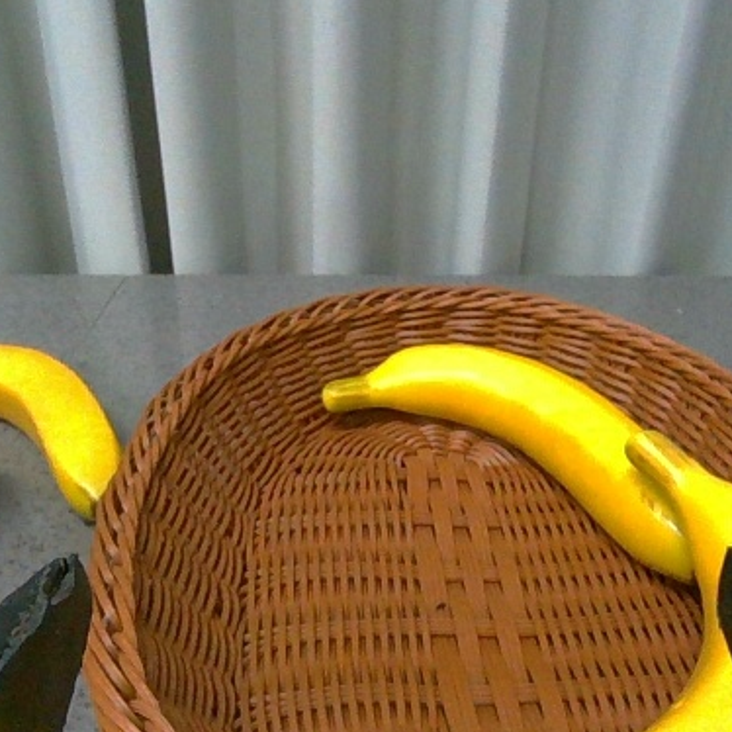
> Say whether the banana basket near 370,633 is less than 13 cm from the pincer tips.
no
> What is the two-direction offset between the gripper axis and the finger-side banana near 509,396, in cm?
8.1 cm right and 11.4 cm down
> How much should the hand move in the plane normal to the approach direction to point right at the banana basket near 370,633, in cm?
1.1 cm right and 14.8 cm down
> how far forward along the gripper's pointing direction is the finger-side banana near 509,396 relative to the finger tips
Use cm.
approximately 24.2 cm
